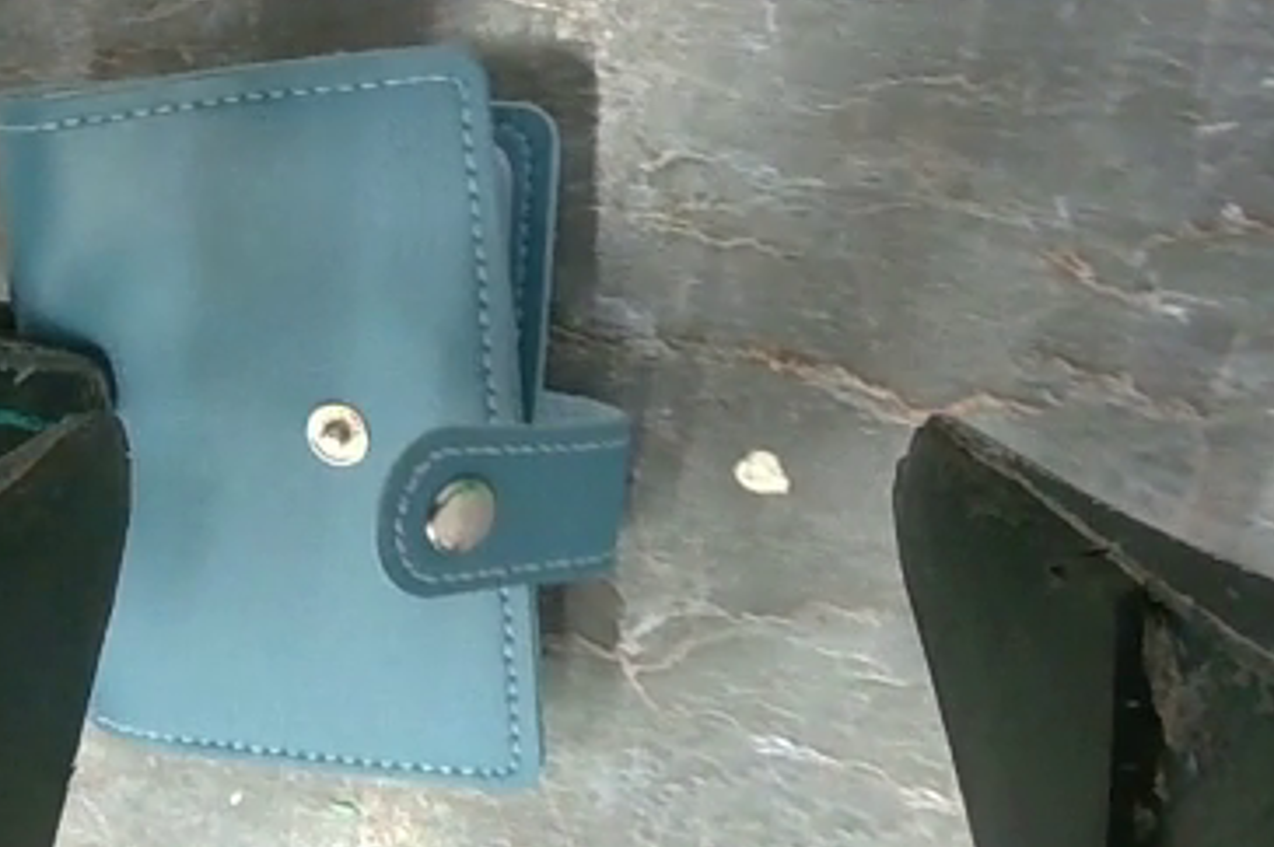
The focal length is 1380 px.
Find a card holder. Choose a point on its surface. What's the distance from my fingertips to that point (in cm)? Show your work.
Where the fingertips would meet: at (506, 450), depth ≈ 14.9 cm
Card holder: at (288, 460), depth ≈ 18.8 cm
Forward = object depth - fingertip depth = 18.8 - 14.9 = 3.9 cm
Right of the fingertips ≈ -3.0 cm
Down from the fingertips ≈ 0.6 cm
Straight-line distance = √(forward² + right² + down²) = √(3.9² + (-3.0)² + 0.6²) = 5.0 cm
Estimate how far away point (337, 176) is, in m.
0.176
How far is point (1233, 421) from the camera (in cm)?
16.8
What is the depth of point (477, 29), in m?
0.191
